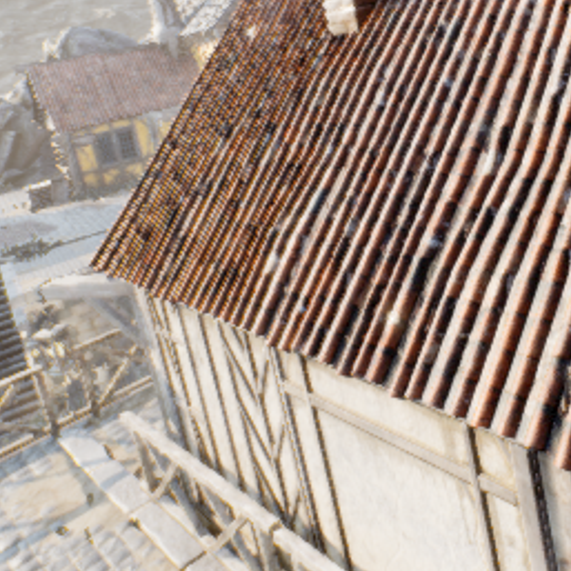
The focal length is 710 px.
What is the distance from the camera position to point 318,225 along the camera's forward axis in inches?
245

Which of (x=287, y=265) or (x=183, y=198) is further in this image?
(x=183, y=198)

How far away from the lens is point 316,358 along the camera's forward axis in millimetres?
5703

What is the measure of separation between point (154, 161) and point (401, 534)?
5.66 meters

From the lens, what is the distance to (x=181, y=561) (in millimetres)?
8745

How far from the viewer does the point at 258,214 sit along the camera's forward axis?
6.89m

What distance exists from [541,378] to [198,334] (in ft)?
14.2

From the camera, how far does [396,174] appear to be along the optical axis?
562 cm

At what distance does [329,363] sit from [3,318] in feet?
63.0

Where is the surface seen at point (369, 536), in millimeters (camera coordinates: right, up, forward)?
(722, -1908, 6144)

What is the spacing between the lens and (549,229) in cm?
421

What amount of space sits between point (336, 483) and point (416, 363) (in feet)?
6.23

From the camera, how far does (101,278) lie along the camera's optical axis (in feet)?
29.7

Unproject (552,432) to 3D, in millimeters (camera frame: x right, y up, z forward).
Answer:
(1415, -760, 3812)

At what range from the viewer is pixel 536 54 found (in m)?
4.92

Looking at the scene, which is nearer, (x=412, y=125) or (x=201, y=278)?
(x=412, y=125)

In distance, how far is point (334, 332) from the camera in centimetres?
539

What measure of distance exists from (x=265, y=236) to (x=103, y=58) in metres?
28.4

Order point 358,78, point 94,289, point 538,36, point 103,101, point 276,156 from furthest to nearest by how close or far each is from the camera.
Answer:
point 103,101 > point 94,289 > point 276,156 > point 358,78 > point 538,36

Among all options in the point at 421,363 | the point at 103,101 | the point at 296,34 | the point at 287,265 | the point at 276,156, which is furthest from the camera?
the point at 103,101

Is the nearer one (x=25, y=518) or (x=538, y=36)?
(x=538, y=36)

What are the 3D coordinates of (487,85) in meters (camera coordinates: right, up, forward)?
(1.56, 1.54, 5.21)

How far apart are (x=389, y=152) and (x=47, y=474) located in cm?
770
